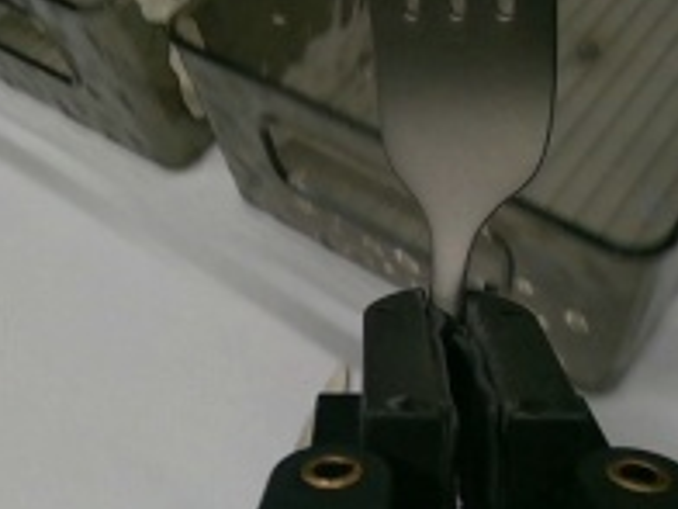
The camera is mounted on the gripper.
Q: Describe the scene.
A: A black gripper holds a metal fork upright between its two jaws. Behind it are greyish, see-through containers with dark rims, resting on a white surface. The image is fairly dim and a little blurry.
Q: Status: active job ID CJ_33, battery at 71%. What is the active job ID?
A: CJ_33
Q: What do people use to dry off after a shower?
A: A towel
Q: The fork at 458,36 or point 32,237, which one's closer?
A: The fork at 458,36
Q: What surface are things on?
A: They are on a plain white surface.
